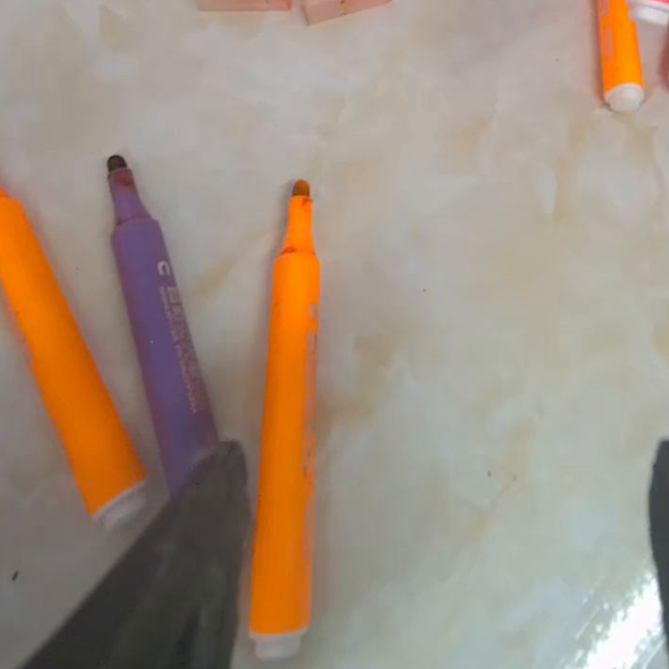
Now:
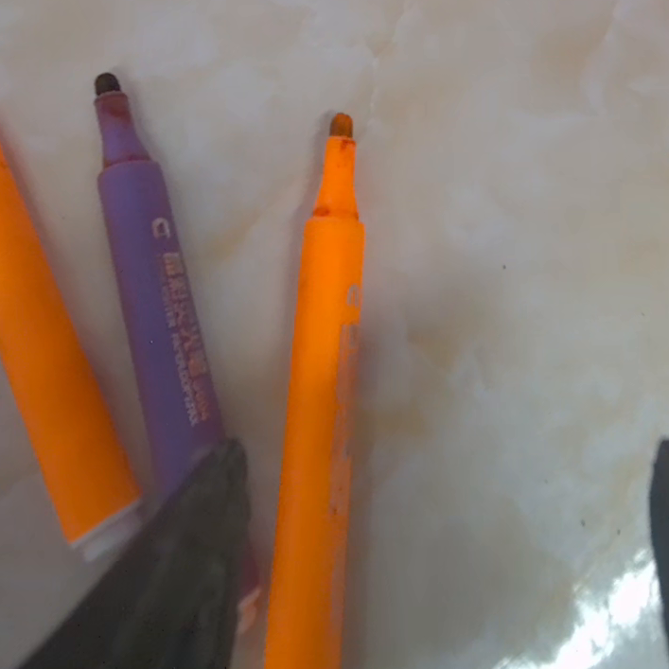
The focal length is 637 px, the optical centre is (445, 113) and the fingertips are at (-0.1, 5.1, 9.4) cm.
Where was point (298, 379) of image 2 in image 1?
[273, 377]
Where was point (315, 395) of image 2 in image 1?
[287, 388]
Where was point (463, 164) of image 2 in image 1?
[391, 215]
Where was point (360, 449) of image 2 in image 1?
[321, 432]
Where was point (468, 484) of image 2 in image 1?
[403, 451]
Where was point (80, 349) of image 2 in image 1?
[96, 369]
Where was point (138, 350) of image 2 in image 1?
[147, 363]
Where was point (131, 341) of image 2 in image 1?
[140, 357]
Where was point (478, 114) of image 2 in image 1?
[401, 179]
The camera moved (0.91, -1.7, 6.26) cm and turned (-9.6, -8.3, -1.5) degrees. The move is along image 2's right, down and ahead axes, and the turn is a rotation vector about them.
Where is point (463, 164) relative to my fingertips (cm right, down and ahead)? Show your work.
Same point in image 1: (391, 215)
Lens distortion: small, but non-square pixels can throw off triangulation
Estimated depth ~ 16.9 cm
Right of the camera = (x - centre x) * depth / focal length = (463 - 445) * 16.9 / 637 = 0.5 cm
Down from the camera = (y - centre y) * depth / focal length = (164 - 113) * 16.9 / 637 = 1.4 cm
Offset = (right, down, depth) - fingertips = (0.5, 1.4, 16.9) - (-0.1, 5.1, 9.4) = (0.6, -3.7, 7.5) cm
If I closed now, would that point be between the fingertips? no
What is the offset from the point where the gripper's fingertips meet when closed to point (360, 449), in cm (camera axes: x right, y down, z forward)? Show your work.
Same point in image 1: (321, 432)
Lens distortion: small
Corrected for the turn = (321, 432) rotated by (9.6, 8.3, 1.5) degrees = (414, 302)
Shift in y = 302 - 449 = -147 px
Pixels from centre = 302 - 113 = 189 px
Depth = (focal length * move down - pixels from centre * move ahead) / shift = (637 * (-1.7) - 189 * 6.26) / (-147) = (-1082.9 - 1183.14) / (-147) = -2266.04 / (-147) = 15.4 cm
Right of the camera ~ -2.0 cm
Down from the camera ~ 7.6 cm
Offset = (right, down, depth) - fingertips = (-2.0, 7.6, 15.4) - (-0.1, 5.1, 9.4) = (-1.9, 2.5, 6.0) cm
If I closed now, would that point be between the fingertips? no
